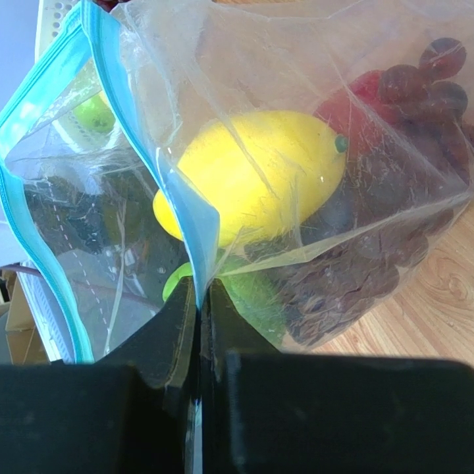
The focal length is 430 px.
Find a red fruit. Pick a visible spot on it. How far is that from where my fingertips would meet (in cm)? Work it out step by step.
Where the fingertips would meet: at (197, 284), depth: about 14.9 cm
Red fruit: at (442, 58), depth: about 25.1 cm
Forward = object depth - fingertip depth = 25.1 - 14.9 = 10.2 cm
Right of the fingertips: about 14.6 cm
Down from the fingertips: about -12.3 cm
Total distance = sqrt(forward^2 + right^2 + down^2) = sqrt(10.2^2 + 14.6^2 + (-12.3)^2) = 21.6 cm
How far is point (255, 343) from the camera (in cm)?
8.7
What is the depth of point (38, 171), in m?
0.20
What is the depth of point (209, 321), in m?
0.10
